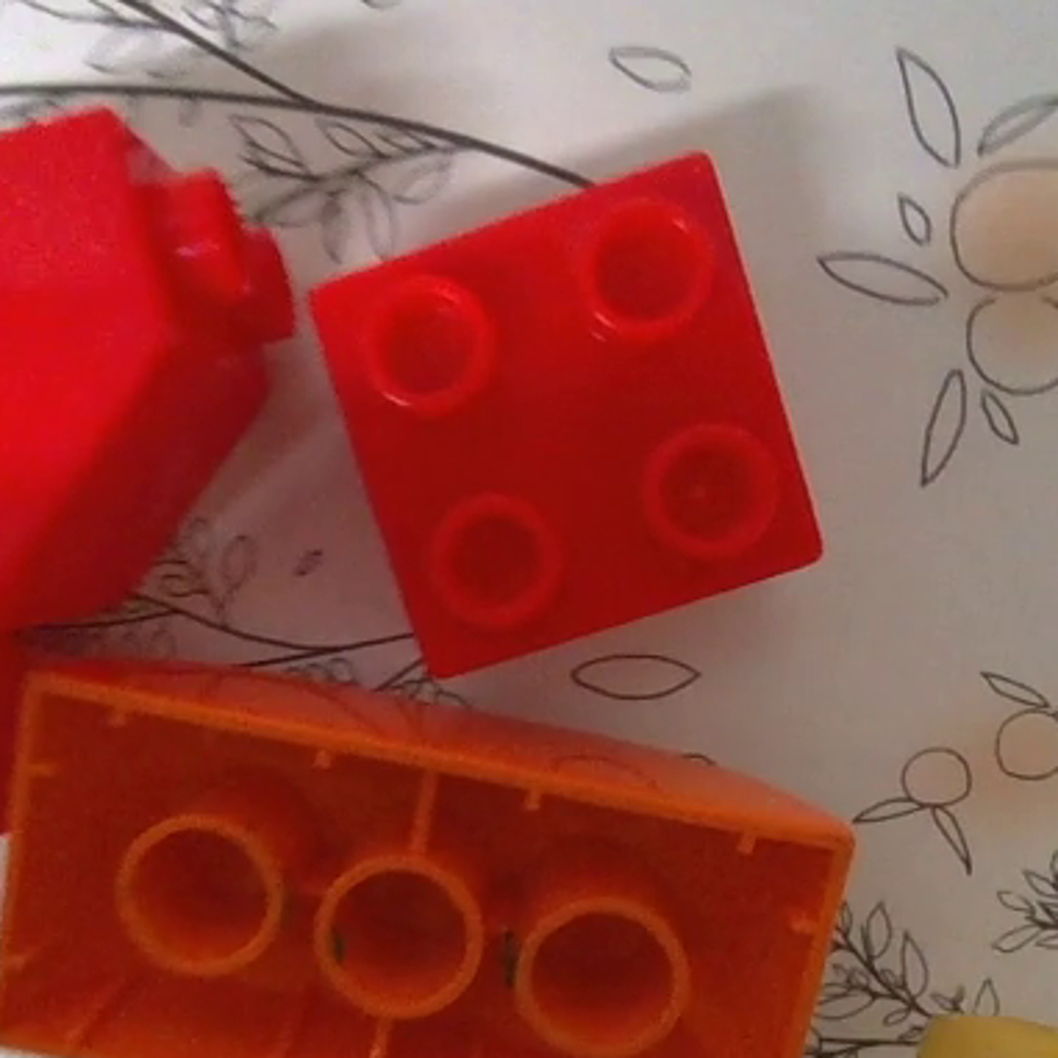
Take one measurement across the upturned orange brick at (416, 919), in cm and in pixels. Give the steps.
Physical size ≈ 6.2 cm
Edges: (10, 828), (812, 1008)
Size in the image = √((812 - 10)² + (1008 - 828)²) = 822 px
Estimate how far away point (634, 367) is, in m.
0.079
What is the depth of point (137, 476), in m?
0.081
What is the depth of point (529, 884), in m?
0.089
